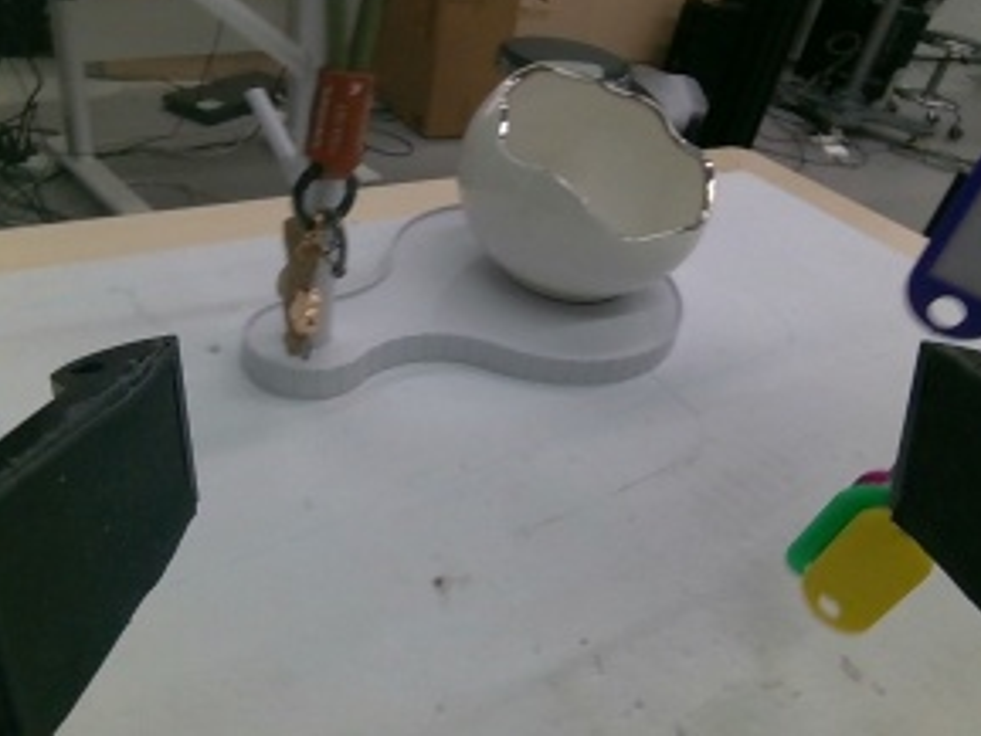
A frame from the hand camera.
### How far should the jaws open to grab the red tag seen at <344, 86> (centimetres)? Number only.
1.9

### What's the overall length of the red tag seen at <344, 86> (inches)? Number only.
1.5

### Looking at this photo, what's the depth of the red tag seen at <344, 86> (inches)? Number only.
9.8

